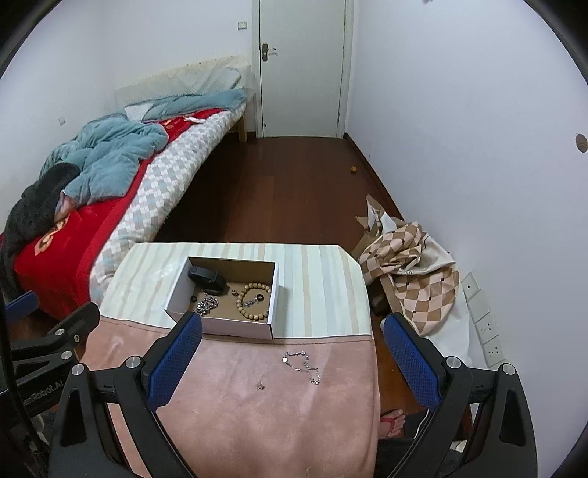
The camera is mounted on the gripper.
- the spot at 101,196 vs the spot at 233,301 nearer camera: The spot at 233,301
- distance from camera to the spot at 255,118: 204cm
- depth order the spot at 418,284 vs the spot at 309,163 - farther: The spot at 309,163
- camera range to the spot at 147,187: 66cm
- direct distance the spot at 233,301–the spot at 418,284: 65cm
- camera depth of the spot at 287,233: 119cm
